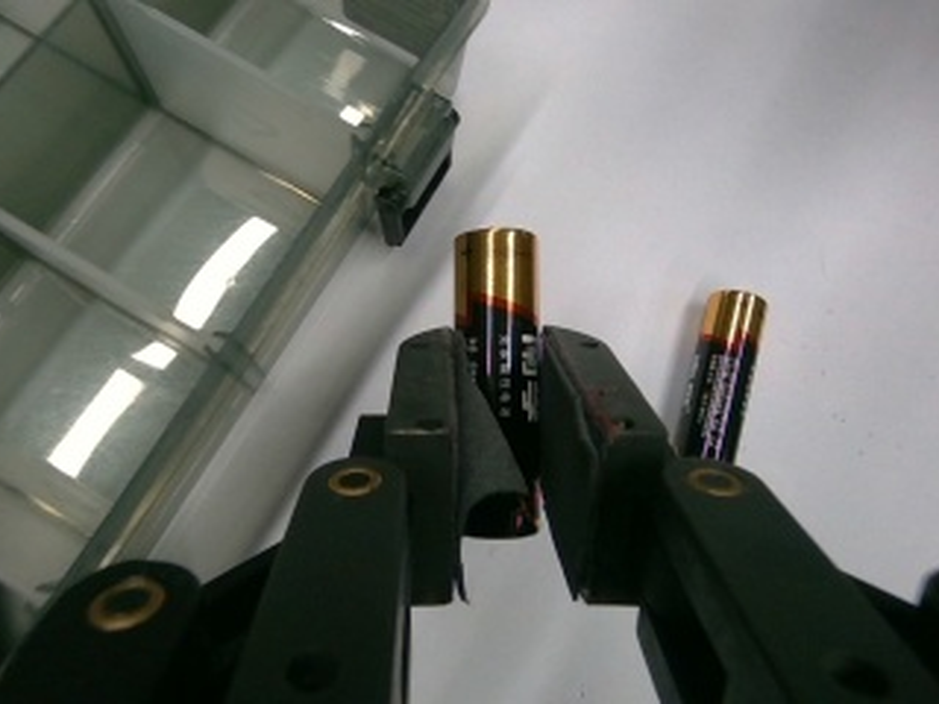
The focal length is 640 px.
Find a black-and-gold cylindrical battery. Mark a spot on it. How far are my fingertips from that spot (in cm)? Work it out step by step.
Where the fingertips would meet: pixel (489, 394), depth ~ 11.4 cm
Black-and-gold cylindrical battery: pixel (726, 356), depth ~ 22.6 cm
Forward = object depth - fingertip depth = 22.6 - 11.4 = 11.2 cm
Right of the fingertips ~ 9.4 cm
Down from the fingertips ~ -0.6 cm
Distance = sqrt(forward**2 + right**2 + down**2) = sqrt(11.2**2 + 9.4**2 + (-0.6)**2) = 14.6 cm
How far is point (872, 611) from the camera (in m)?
0.05
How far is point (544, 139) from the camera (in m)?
0.27
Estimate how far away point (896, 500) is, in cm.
23.9
